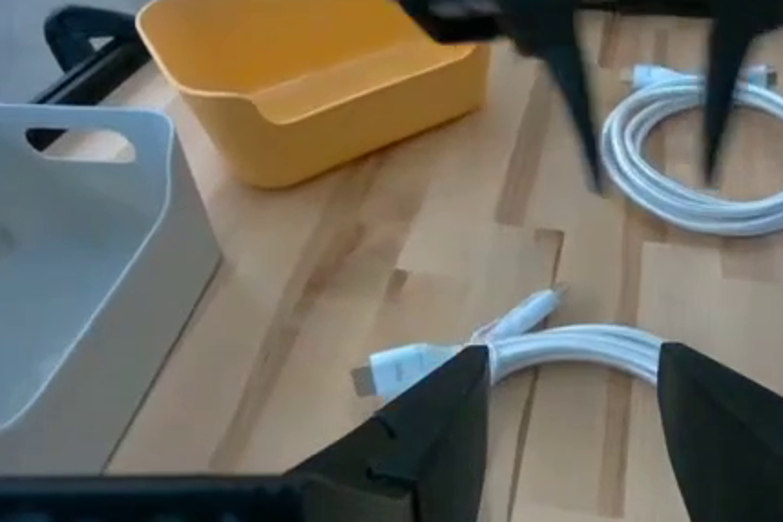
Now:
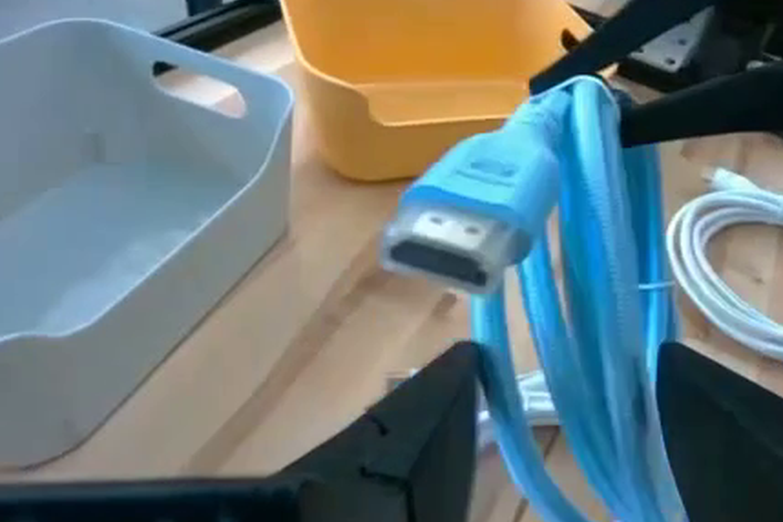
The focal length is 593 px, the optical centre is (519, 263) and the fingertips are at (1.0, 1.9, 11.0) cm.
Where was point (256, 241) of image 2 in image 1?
[189, 278]
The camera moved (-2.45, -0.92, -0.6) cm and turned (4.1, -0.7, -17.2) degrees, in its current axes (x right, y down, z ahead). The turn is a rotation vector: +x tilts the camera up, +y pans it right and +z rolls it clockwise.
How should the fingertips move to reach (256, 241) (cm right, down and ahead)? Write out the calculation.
Match in image 1: (189, 278)
Lens distortion: small
Corrected for the turn = (189, 278) rotated by (-4.1, 0.7, 17.2) degrees = (203, 223)
Disparity in x = 203 − 256 = -53 px
Pixels from centre = 203 − 519 = -316 px
Depth = (focal length × move right − pixels from centre × move ahead) / disparity = (593 × (-2.45) − (-316) × (-0.6)) / (-53) = (-1452.85 − 189.6) / (-53) = -1642.45 / (-53) = 31.0 cm
Right of the camera = (x − centre x) × depth / focal length = (256 − 519) × 31.0 / 593 = -13.7 cm
Down from the camera = (y − centre y) × depth / focal length = (241 − 263) × 31.0 / 593 = -1.2 cm
Offset = (right, down, depth) − fingertips = (-13.7, -1.2, 31.0) − (1.0, 1.9, 11.0) = (-14.7, -3.1, 20.0) cm
Between the fingers? no
